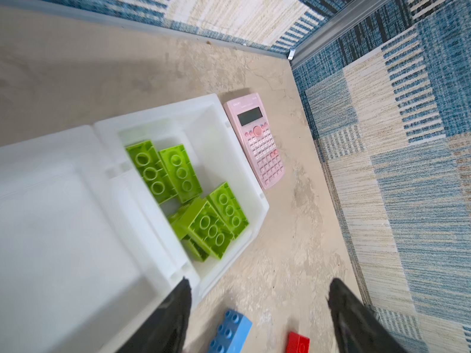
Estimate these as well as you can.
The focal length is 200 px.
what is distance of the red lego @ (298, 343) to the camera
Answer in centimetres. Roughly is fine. It's about 32cm away.
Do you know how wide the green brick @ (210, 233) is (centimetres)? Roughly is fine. Something like 4cm.
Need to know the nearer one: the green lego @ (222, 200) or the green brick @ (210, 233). Looks like the green brick.
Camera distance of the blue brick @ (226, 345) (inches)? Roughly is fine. I'd estimate 9in.
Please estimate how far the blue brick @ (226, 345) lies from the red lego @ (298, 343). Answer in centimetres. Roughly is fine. Roughly 15cm.
